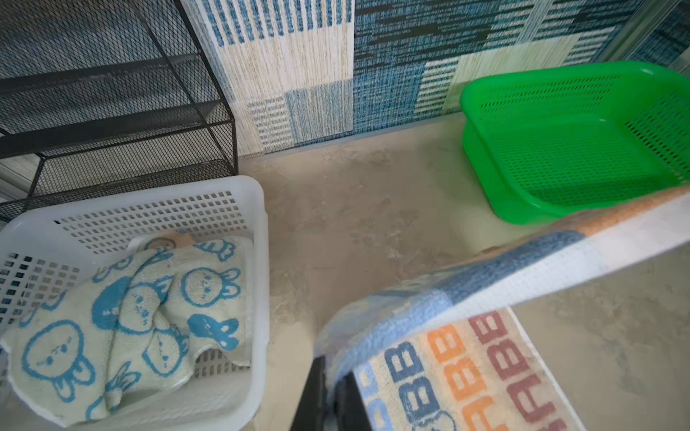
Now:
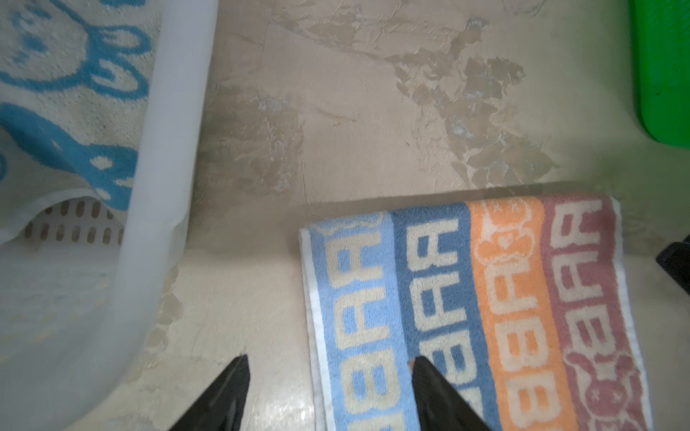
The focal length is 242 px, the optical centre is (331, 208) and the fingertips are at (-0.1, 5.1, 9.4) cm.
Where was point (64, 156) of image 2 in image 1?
[209, 330]
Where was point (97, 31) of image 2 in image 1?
[222, 275]
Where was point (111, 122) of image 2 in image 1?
[228, 309]
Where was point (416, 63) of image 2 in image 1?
[359, 226]
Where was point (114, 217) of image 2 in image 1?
[223, 356]
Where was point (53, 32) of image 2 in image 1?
[212, 283]
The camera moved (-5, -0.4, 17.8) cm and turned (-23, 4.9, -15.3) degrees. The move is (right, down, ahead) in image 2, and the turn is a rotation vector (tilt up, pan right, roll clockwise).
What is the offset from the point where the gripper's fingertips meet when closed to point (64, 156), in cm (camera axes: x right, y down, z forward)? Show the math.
Match in image 1: (209, 330)
Lens distortion: small
Without the rotation = (209, 330) rotated by (23, -4.9, 15.3) degrees = (179, 191)
Shift in x = 179 - 64 = 115 px
Pixels from centre = 179 - 331 = -152 px
Depth = (focal length * move right - pixels from centre * move ahead) / shift = (242 * (-5) - (-152) * 17.8) / 115 = (-1210 - (-2705.6)) / 115 = 1495.6 / 115 = 13.0 cm
Right of the camera ≈ -14.4 cm
Down from the camera ≈ -2.6 cm
From the fingertips = (right, down, depth) - fingertips = (-14.4, -2.6, 13.0) - (-0.1, 5.1, 9.4) = (-14.3, -7.7, 3.6) cm
Between the fingers? no
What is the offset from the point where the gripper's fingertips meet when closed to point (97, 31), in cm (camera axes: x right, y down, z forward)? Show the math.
Match in image 1: (222, 275)
Lens distortion: small, but non-square pixels can throw off triangulation
Depth ≈ 11.8 cm
Right of the camera ≈ -11.5 cm
Down from the camera ≈ -8.1 cm
From the fingertips = (right, down, depth) - fingertips = (-11.5, -8.1, 11.8) - (-0.1, 5.1, 9.4) = (-11.4, -13.2, 2.4) cm
Between the fingers? no
